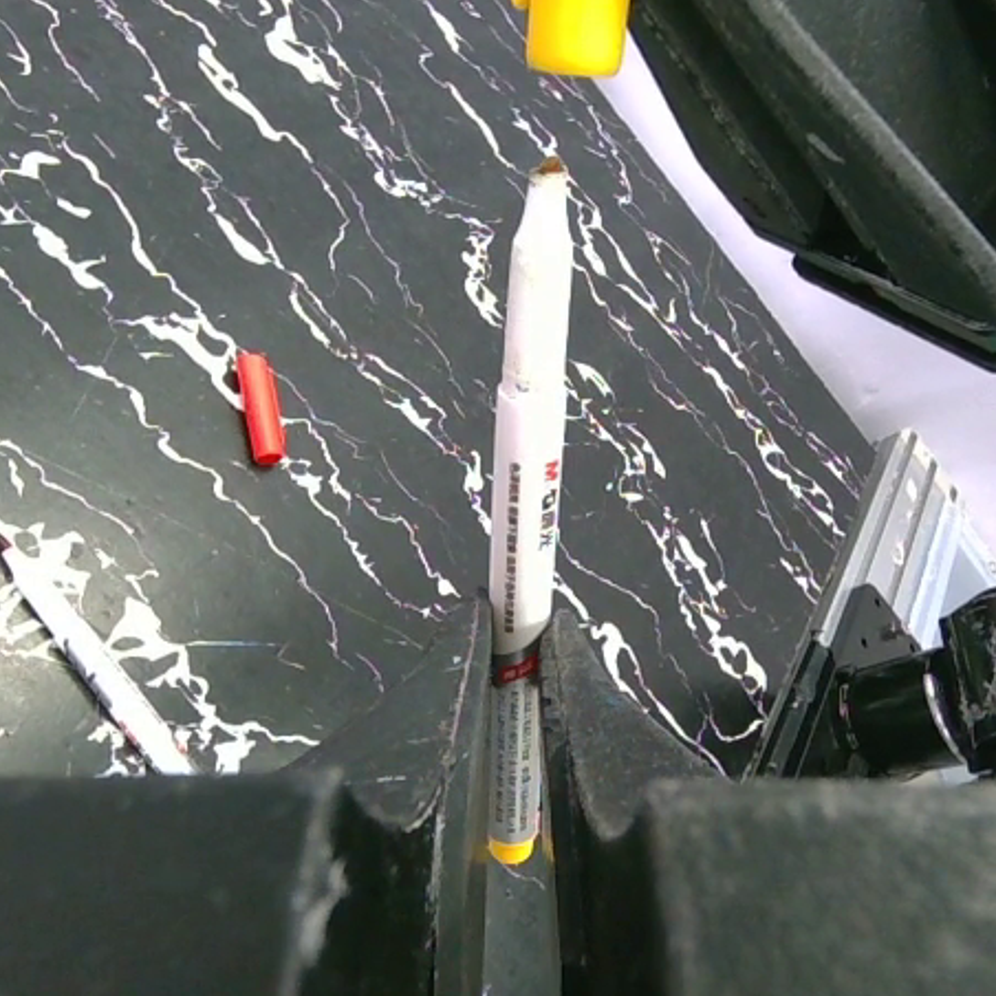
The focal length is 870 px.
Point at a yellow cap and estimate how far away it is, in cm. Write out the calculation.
Position in the image: (574, 20)
Edge pixels: (527, 31), (624, 31)
Size in pixels = 624 − 527 = 97 px
Real size ≈ 1.1 cm
Depth = focal length × real size / size in pixels = 870 × 1.1 / 97 = 9.9 cm
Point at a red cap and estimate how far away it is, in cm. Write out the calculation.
Position in the image: (256, 373)
Edge pixels: (251, 354), (271, 464)
Size in pixels = √((271 − 251)² + (464 − 354)²) = 112 px
Real size ≈ 4.4 cm
Depth = focal length × real size / size in pixels = 870 × 4.4 / 112 = 34.2 cm
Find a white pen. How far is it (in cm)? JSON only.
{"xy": [529, 428], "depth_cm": 12.0}
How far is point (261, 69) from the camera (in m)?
0.403
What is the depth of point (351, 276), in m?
0.389
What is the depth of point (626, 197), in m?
0.564
